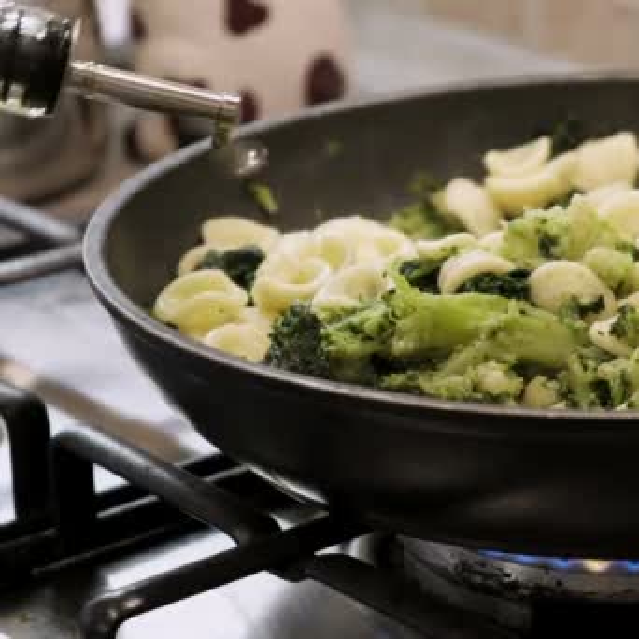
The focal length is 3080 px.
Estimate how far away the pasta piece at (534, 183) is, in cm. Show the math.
Opposite edges: (485, 188), (574, 168)
Physical size ~ 3.1 cm
Apparent size = sqrt((574 - 485)**2 + (188 - 168)**2) = 91 px
Distance = focal length * physical size / apparent size = 3080 * 3.1 / 91 = 104.9 cm
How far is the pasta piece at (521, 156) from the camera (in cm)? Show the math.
Opposite edges: (484, 167), (552, 148)
Physical size ~ 2.4 cm
Apparent size = sqrt((552 - 484)**2 + (167 - 148)**2) = 71 px
Distance = focal length * physical size / apparent size = 3080 * 2.4 / 71 = 104.1 cm
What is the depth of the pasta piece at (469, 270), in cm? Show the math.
Opposite edges: (439, 290), (512, 262)
Physical size ~ 2.3 cm
Apparent size = sqrt((512 - 439)**2 + (290 - 262)**2) = 78 px
Distance = focal length * physical size / apparent size = 3080 * 2.3 / 78 = 90.8 cm
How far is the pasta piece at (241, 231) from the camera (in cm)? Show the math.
Opposite edges: (200, 231), (281, 234)
Physical size ~ 2.6 cm
Apparent size = sqrt((281 - 200)**2 + (234 - 231)**2) = 81 px
Distance = focal length * physical size / apparent size = 3080 * 2.6 / 81 = 98.9 cm
